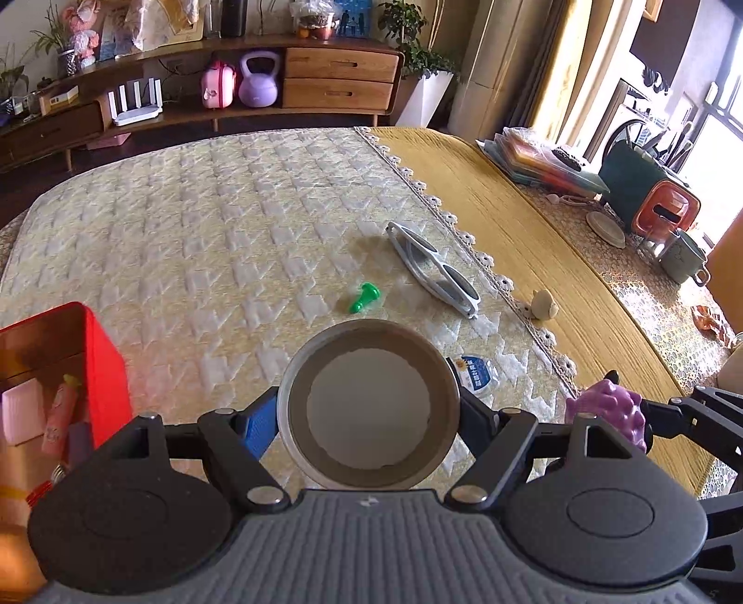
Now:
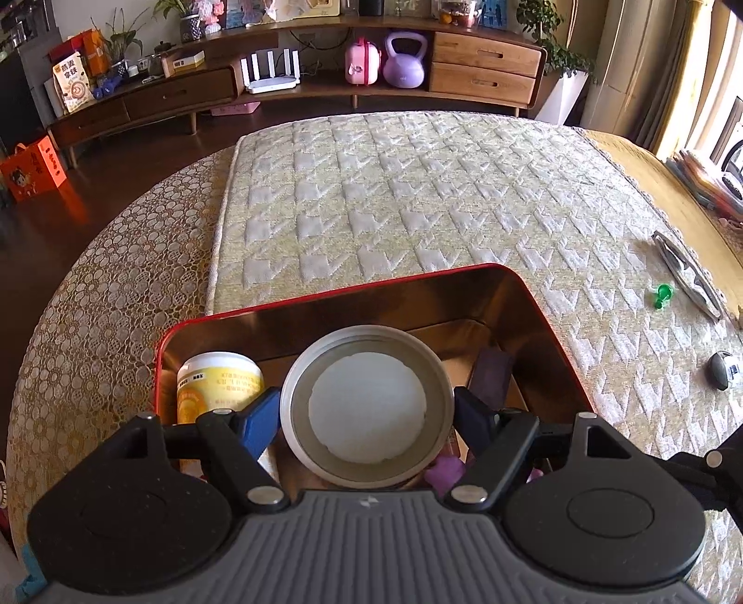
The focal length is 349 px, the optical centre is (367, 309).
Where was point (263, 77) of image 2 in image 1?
[130, 108]
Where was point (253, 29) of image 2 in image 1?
[122, 60]
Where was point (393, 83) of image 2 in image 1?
[248, 103]
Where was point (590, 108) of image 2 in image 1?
[457, 107]
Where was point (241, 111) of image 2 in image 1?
[113, 143]
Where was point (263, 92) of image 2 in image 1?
[127, 123]
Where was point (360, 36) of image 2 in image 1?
[217, 59]
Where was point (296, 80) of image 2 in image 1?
[159, 109]
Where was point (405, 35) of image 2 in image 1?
[258, 54]
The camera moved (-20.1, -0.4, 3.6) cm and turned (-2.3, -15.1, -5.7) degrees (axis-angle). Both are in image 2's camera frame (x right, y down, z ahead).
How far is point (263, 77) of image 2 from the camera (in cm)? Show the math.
Match in image 1: (130, 108)
Lens distortion: too large to triangulate
Depth by eye ≈ 132.7 cm
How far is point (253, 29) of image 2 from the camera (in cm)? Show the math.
Match in image 1: (122, 60)
Lens distortion: too large to triangulate
Depth by eye ≈ 108.6 cm
